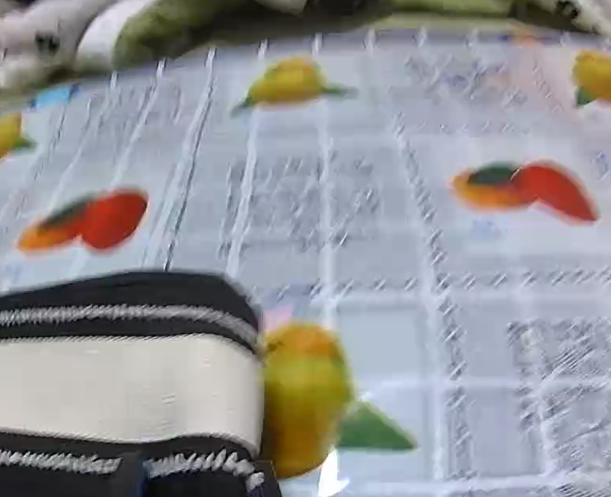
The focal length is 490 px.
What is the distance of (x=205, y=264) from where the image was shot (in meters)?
0.228

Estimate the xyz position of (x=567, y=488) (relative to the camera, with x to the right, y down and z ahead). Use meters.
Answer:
(0.097, 0.075, 0.140)

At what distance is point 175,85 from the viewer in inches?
14.42

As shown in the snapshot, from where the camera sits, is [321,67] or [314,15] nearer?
[321,67]

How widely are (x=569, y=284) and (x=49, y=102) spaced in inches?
16.35

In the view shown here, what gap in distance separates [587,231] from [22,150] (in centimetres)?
39.1

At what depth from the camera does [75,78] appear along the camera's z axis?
420 mm

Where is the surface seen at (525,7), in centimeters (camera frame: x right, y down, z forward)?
(25.1, -27.1, 45.8)

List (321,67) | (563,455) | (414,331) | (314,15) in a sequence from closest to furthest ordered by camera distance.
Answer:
(563,455) → (414,331) → (321,67) → (314,15)

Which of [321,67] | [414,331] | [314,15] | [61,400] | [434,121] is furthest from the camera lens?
[314,15]

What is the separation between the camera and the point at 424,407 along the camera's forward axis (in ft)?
0.554

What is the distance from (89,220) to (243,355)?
176 millimetres

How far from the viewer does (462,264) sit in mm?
215

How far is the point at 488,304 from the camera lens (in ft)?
0.651

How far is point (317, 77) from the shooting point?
34.8 cm

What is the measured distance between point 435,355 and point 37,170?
294mm

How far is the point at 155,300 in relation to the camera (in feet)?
0.460

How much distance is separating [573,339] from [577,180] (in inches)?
4.46

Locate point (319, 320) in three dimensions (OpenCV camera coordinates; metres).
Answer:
(0.006, 0.029, 0.200)

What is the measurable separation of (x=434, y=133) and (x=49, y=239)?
23.5 centimetres

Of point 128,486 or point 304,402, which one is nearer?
point 128,486

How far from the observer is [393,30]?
390 millimetres

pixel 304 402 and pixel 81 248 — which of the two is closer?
pixel 304 402
